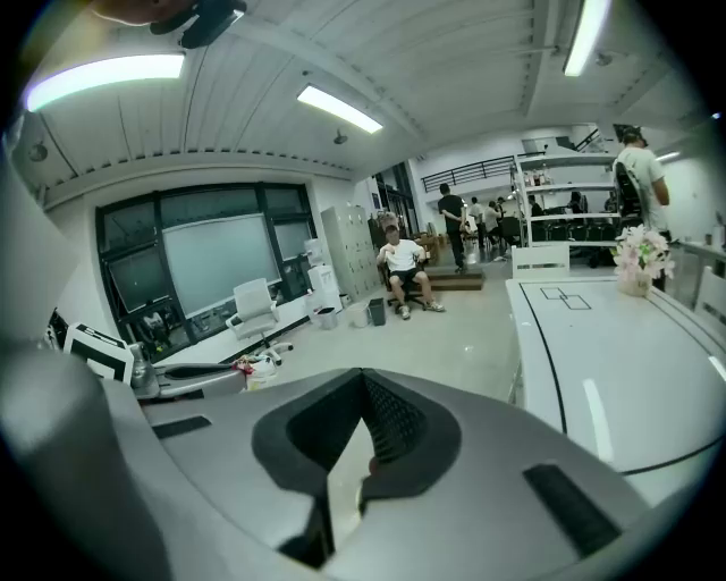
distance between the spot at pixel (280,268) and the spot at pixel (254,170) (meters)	1.66
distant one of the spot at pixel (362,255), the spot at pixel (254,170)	spot at pixel (362,255)
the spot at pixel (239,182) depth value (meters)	2.18
